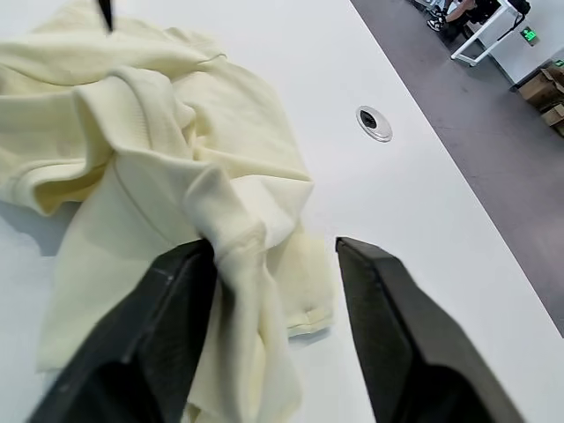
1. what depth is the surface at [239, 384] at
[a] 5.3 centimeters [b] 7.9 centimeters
[b] 7.9 centimeters
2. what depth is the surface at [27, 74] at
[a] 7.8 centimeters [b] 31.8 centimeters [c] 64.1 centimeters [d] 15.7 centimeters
[d] 15.7 centimeters
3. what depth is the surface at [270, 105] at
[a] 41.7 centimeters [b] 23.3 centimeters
[b] 23.3 centimeters
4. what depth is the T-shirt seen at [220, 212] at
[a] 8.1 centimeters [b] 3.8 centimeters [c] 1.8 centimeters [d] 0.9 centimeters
[a] 8.1 centimeters
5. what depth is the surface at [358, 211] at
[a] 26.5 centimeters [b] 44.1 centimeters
[a] 26.5 centimeters
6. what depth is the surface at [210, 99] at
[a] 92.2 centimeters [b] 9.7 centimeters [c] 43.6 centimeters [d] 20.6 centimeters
[d] 20.6 centimeters
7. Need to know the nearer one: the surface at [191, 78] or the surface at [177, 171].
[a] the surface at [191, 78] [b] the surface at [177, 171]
[b] the surface at [177, 171]
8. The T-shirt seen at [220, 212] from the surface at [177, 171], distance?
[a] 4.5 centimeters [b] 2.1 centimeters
[b] 2.1 centimeters
